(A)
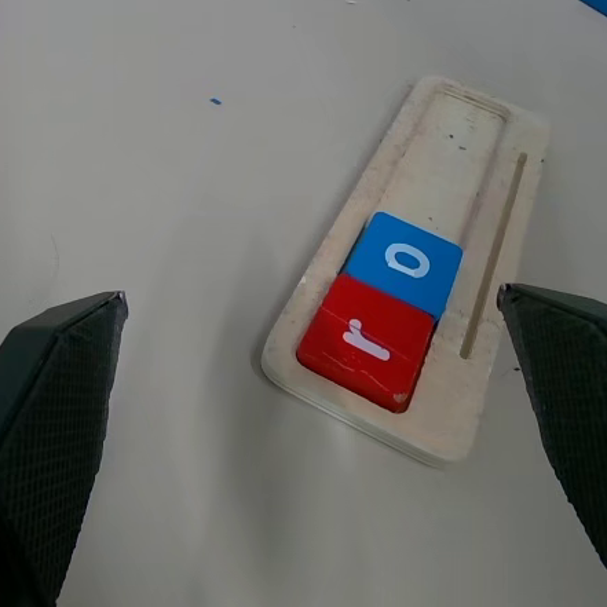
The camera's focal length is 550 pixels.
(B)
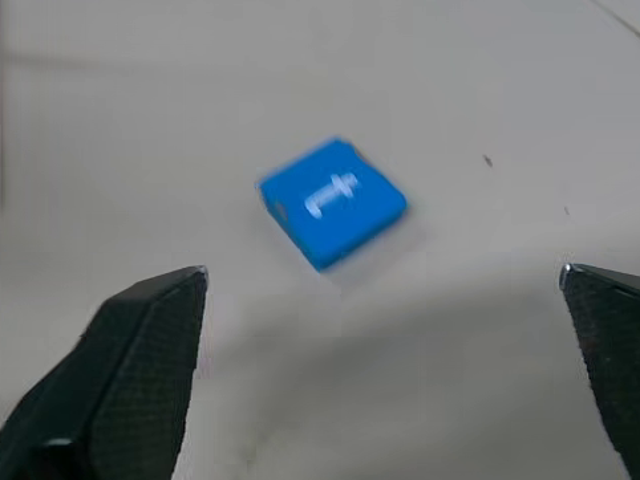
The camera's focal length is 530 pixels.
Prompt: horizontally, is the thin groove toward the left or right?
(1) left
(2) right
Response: (2)

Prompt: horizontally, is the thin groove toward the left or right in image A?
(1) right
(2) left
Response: (1)

